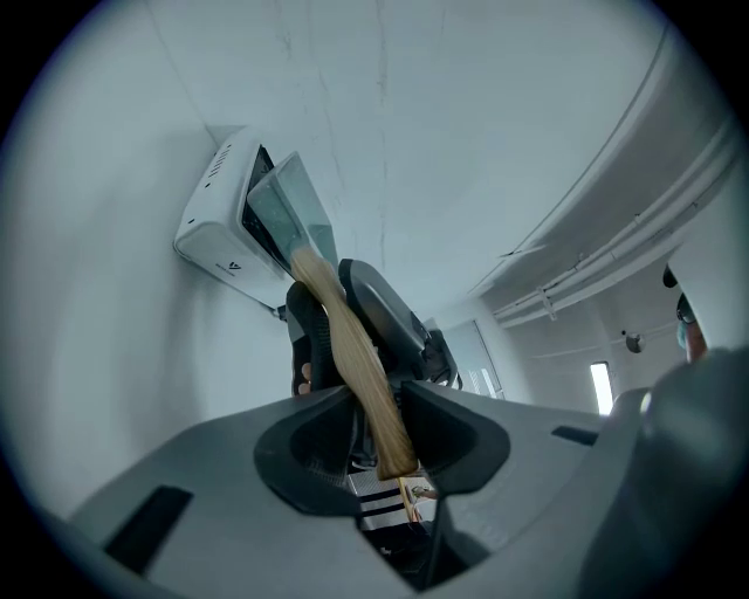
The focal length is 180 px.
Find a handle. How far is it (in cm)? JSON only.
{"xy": [351, 362], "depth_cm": 9.0}
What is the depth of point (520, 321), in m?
1.767
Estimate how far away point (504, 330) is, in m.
2.112
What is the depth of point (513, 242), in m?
0.975
